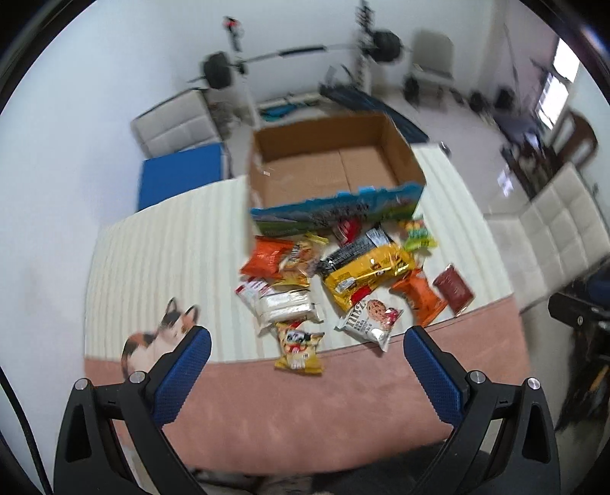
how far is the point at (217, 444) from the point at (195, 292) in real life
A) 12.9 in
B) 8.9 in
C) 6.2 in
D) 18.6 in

A

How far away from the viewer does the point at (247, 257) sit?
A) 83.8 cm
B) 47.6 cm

B

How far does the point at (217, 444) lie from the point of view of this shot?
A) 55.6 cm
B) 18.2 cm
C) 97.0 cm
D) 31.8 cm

D

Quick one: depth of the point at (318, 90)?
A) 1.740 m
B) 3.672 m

A

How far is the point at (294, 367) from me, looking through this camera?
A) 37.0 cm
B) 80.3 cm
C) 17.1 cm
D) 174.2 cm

A

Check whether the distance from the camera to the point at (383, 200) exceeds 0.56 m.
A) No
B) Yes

A

